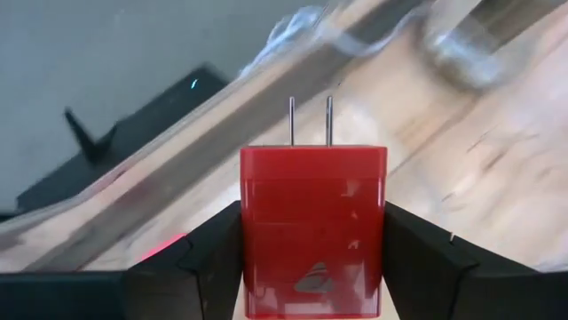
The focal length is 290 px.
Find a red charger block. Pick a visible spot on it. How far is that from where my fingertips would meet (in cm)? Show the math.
Where the fingertips would meet: at (312, 213), depth ~ 11.0 cm
Red charger block: at (312, 187), depth ~ 8.7 cm
Ahead = object depth - fingertip depth = 8.7 - 11.0 = -2.3 cm
Right of the fingertips ~ -0.2 cm
Down from the fingertips ~ -1.2 cm
Total distance = sqrt(ahead**2 + right**2 + down**2) = sqrt((-2.3)**2 + (-0.2)**2 + (-1.2)**2) = 2.6 cm
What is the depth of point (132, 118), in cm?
23.9
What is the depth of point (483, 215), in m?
0.241
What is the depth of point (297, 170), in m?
0.087
